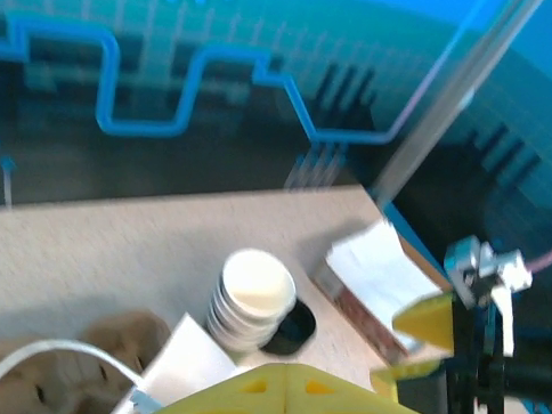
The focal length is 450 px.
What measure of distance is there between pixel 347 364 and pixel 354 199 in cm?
42.7

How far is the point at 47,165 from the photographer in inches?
25.13

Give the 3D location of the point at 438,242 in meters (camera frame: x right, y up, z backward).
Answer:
(0.359, -0.078, -0.975)

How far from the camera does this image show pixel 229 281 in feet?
1.700

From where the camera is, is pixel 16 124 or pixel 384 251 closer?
pixel 16 124

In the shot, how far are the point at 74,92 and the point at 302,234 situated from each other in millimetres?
469

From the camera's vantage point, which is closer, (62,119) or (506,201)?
(62,119)

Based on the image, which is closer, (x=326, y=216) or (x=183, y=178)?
(x=183, y=178)

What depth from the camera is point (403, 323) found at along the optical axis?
427 mm

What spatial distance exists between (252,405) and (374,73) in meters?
0.792

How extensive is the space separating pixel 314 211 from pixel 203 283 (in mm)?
324

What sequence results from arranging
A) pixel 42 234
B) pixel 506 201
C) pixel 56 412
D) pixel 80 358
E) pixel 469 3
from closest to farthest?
pixel 56 412 → pixel 80 358 → pixel 42 234 → pixel 469 3 → pixel 506 201

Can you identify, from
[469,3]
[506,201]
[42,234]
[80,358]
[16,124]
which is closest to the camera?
[80,358]

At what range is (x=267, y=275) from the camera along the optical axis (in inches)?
21.32

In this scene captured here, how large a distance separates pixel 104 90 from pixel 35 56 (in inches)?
3.58

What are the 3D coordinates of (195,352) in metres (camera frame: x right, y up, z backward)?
(-0.059, -0.108, -0.325)

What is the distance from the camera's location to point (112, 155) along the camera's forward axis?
0.676m

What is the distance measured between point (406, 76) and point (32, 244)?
69.2cm

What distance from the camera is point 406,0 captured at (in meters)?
0.705

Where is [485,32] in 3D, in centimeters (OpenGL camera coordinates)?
(39.2, 32.7, -83.5)

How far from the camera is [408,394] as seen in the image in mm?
318

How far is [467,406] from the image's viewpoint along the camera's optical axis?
307 millimetres

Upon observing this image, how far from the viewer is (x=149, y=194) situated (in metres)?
0.770
